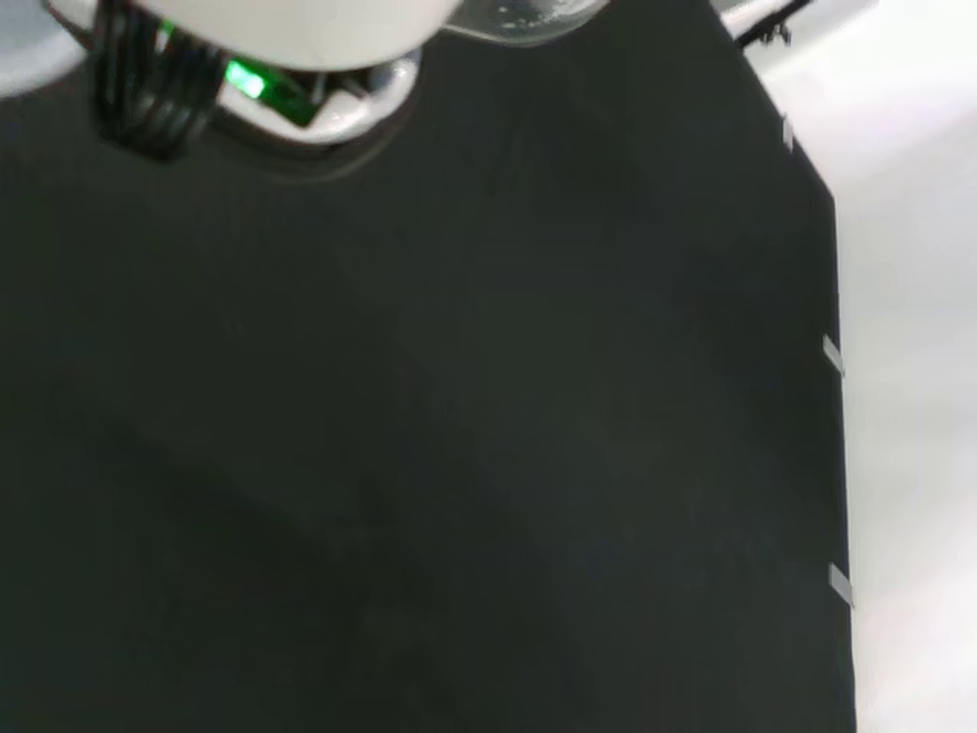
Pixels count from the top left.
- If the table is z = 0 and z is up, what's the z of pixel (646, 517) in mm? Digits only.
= 0
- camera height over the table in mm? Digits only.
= 295
